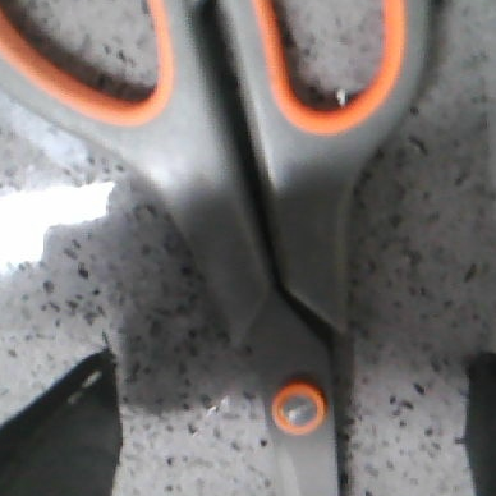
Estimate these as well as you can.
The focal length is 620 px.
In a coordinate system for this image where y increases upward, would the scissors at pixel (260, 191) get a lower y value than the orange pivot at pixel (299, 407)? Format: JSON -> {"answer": "no"}
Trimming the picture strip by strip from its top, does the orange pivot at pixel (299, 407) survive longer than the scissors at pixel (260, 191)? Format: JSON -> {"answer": "yes"}
